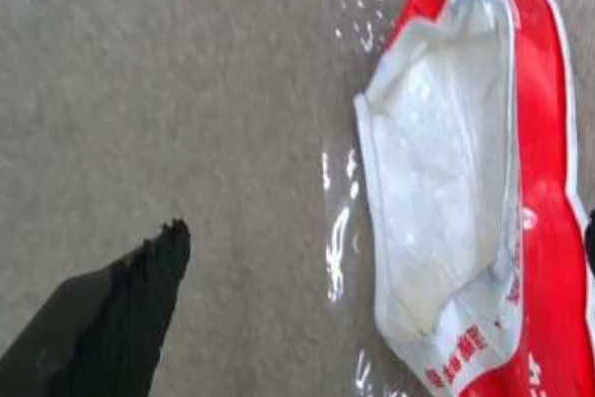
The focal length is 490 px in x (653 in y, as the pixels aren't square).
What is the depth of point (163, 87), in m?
0.19
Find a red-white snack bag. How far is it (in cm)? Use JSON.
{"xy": [466, 109], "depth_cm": 18.9}
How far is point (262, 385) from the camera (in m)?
0.19
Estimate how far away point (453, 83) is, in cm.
19.2
